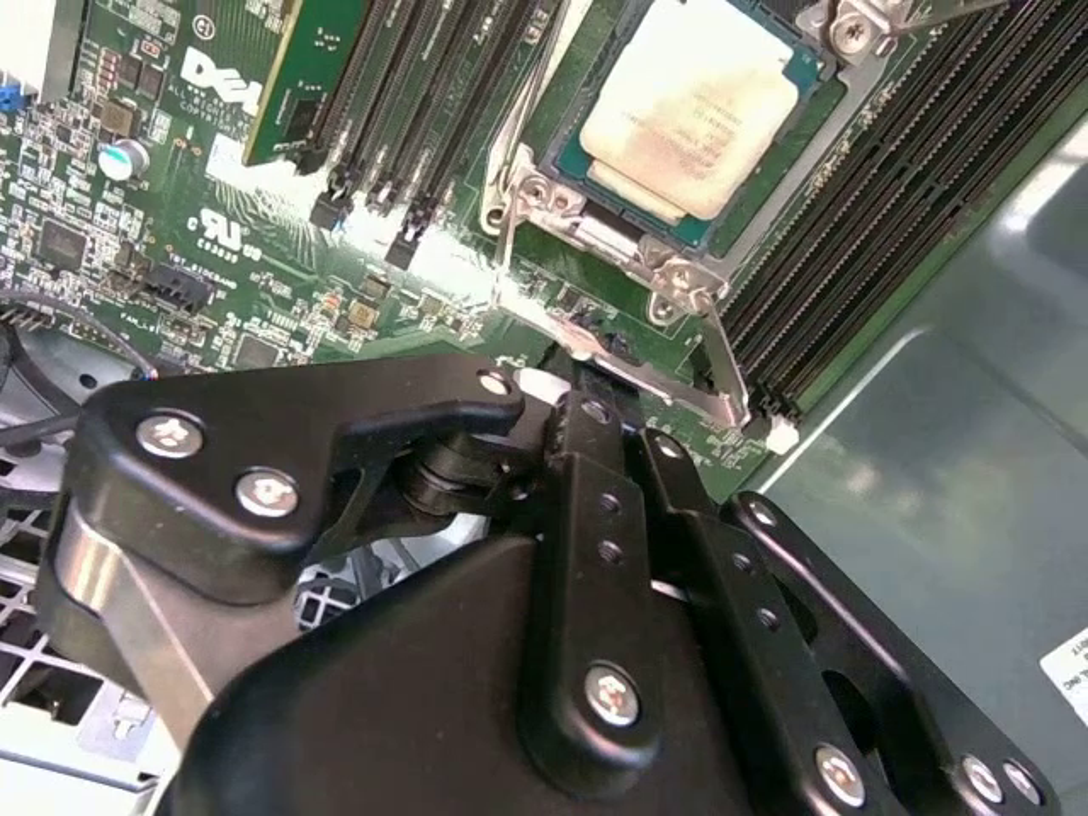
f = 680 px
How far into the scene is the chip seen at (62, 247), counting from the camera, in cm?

18.6 centimeters.

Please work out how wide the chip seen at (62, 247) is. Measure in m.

0.012 meters.

